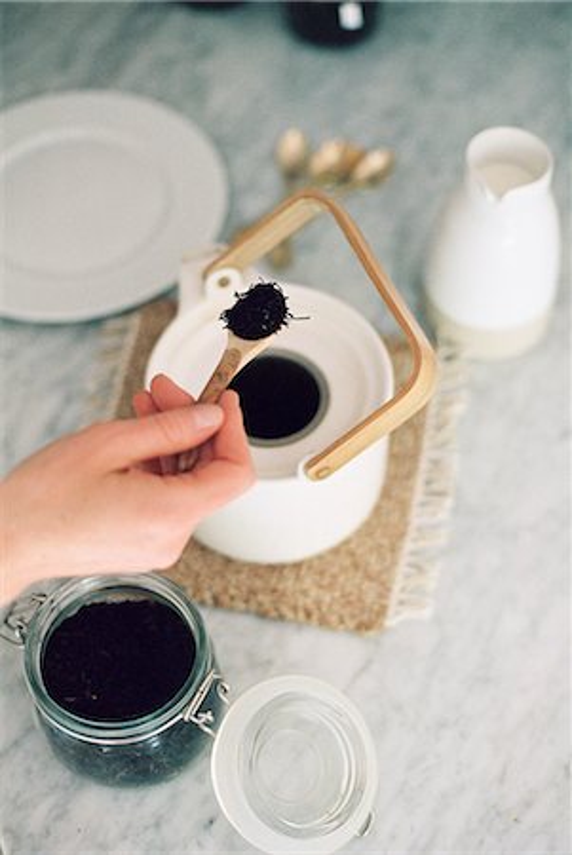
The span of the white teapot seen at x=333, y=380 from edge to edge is 14.9 centimetres.
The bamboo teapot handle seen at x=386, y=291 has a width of 12.0 centimetres.
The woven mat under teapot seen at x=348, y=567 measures 21.2 centimetres across.
